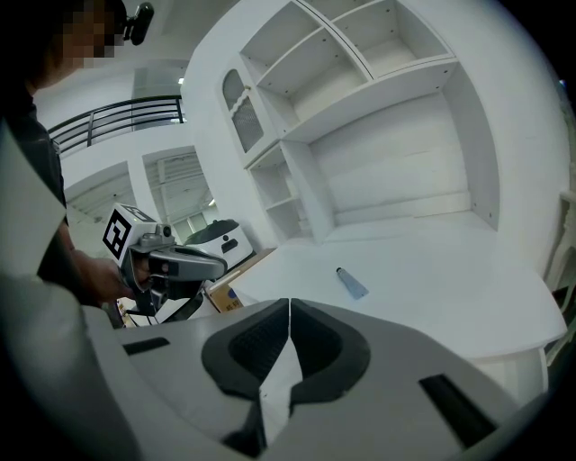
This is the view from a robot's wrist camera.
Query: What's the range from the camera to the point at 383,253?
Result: Approximately 14.9 in.
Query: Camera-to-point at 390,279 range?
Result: I'd say 10.9 in.
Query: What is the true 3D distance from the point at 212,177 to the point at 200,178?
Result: Best guess: 91.4 in.
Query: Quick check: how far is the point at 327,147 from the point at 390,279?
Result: Somewhere around 26.2 in.
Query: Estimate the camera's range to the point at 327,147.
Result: 25.0 in, roughly.
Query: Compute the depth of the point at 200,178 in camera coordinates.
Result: Depth: 127.4 in.
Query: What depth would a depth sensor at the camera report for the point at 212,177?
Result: The depth is 62.4 in.
